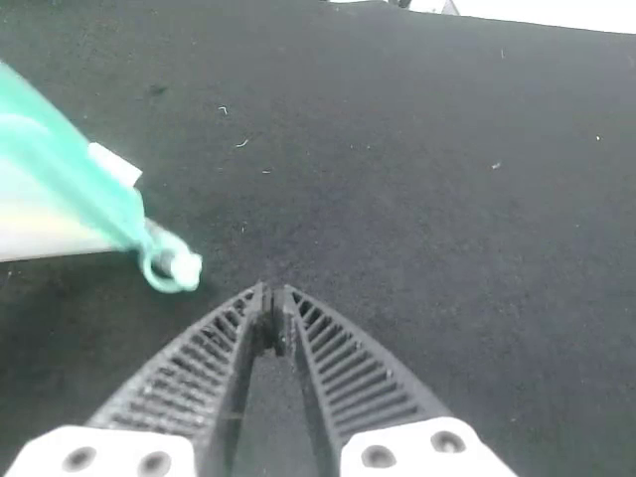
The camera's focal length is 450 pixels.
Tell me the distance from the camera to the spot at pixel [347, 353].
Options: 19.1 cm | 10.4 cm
10.4 cm
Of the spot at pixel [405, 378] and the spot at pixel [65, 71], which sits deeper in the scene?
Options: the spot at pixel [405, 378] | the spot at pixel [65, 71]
the spot at pixel [65, 71]
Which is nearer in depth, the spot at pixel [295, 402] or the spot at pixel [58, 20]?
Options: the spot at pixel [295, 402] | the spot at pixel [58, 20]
the spot at pixel [295, 402]
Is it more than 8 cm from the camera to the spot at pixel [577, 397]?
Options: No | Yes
Yes
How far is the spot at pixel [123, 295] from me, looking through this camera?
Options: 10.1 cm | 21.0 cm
21.0 cm
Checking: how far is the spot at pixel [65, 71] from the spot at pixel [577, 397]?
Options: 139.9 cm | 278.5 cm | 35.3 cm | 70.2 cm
35.3 cm
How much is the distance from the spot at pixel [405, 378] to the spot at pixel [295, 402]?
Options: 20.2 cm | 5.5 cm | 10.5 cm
10.5 cm
